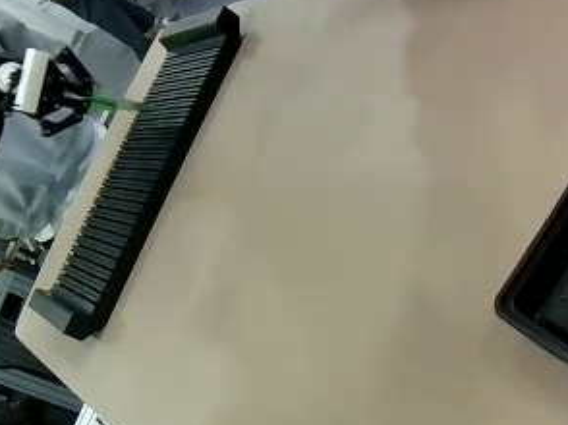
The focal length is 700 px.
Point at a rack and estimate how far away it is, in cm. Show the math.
Position in the image: (138, 165)
Endpoints: (59, 329), (217, 12)
Size in the image = √((217 − 59)² + (329 − 12)²) = 354 px
Actual size ≈ 47.0 cm
Depth = focal length × actual size ÷ size in the image = 700 × 47.0 ÷ 354 = 92.9 cm
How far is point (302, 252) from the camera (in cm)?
61.9
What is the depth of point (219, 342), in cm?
66.6
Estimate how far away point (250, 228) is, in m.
0.702
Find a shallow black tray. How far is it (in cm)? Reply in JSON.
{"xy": [563, 203], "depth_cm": 38.0}
